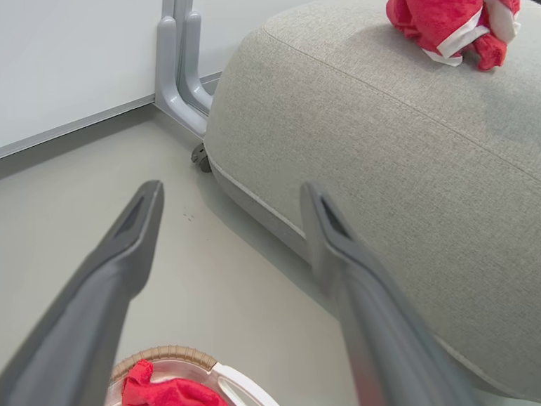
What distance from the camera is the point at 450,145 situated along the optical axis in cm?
35.3

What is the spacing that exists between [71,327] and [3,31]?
0.511 m

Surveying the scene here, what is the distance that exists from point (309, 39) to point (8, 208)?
20.30 inches

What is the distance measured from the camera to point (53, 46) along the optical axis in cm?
44.8

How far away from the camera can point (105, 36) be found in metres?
0.508

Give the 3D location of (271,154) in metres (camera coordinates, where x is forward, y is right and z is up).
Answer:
(0.451, 0.001, 0.065)

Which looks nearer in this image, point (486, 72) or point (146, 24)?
point (486, 72)

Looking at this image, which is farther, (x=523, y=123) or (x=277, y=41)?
(x=277, y=41)

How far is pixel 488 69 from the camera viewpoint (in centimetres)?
40.0

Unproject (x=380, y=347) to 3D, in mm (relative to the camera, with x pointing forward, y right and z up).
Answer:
(66, 19, -26)

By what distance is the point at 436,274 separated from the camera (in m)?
0.399

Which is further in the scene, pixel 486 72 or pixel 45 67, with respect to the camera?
pixel 45 67

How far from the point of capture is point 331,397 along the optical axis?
47.7 centimetres

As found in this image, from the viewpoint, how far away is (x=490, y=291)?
377 mm

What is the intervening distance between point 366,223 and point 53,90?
1.649 feet

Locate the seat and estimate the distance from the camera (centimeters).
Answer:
[405,164], 36.8 centimeters

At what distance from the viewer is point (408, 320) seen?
2.74 inches

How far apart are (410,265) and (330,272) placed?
357mm
